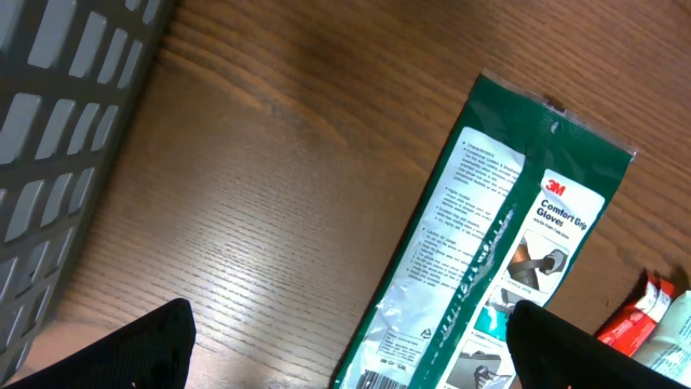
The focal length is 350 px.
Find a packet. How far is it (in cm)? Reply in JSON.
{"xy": [627, 330], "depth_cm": 28.5}
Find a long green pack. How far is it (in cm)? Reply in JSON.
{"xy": [529, 172], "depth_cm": 25.3}
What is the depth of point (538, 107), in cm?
25.6
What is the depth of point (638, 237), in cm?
28.7
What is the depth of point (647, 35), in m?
0.264
